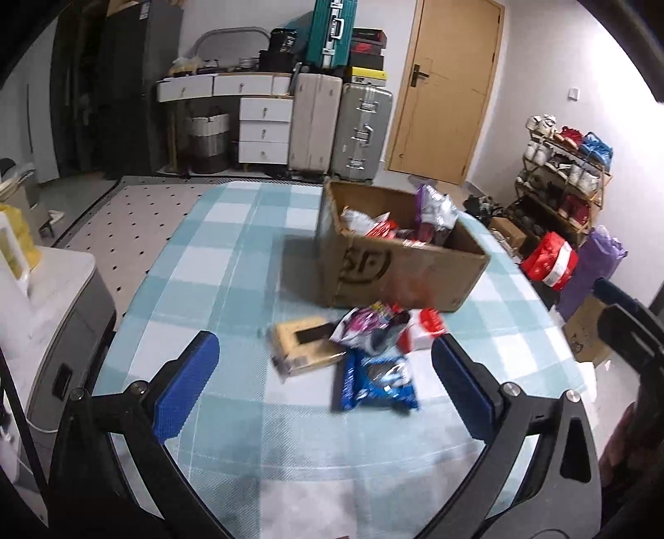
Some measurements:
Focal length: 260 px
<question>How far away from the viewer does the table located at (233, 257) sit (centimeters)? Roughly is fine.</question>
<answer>Approx. 42 centimeters</answer>
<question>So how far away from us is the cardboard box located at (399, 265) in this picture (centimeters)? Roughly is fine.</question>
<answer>Approx. 32 centimeters</answer>
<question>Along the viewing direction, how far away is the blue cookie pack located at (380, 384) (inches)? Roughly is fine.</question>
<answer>Approx. 10 inches</answer>
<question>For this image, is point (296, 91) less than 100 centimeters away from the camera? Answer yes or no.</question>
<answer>No</answer>
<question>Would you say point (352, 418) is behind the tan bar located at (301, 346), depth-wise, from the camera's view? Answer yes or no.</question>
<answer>No</answer>
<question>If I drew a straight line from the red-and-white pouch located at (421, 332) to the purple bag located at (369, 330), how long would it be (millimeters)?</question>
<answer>Approx. 91 millimeters</answer>
